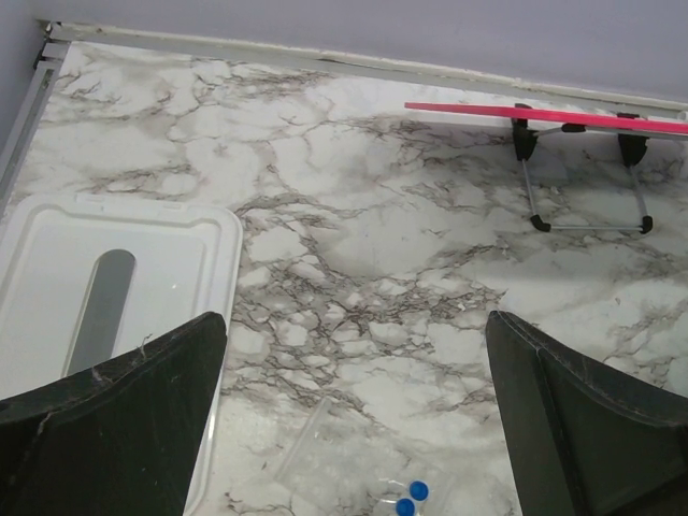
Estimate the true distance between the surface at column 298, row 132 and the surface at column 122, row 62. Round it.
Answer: 23cm
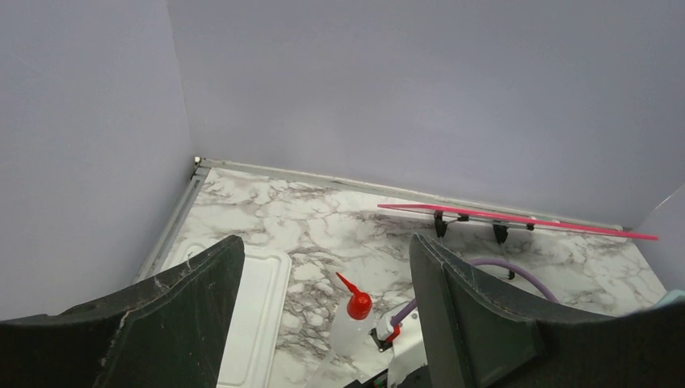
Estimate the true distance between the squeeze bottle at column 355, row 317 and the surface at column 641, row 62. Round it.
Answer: 70cm
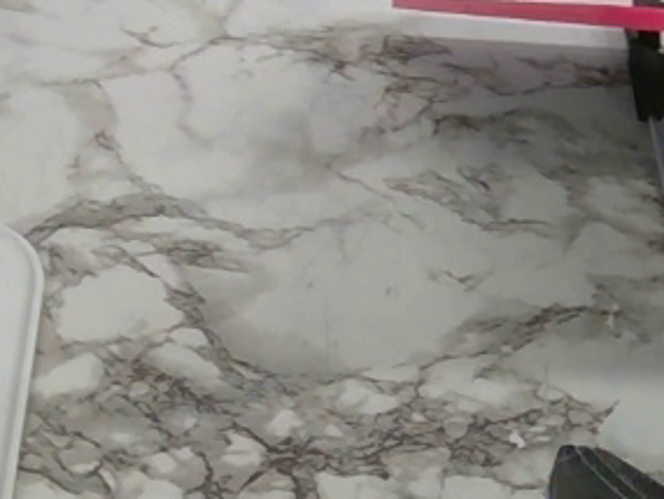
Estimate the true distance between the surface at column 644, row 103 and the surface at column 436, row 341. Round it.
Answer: 20cm
